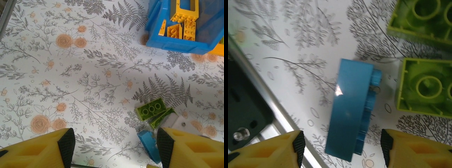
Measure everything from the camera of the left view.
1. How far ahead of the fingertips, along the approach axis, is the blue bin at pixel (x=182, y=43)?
about 25.0 cm
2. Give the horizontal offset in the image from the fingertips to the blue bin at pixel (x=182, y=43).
right: 15.6 cm
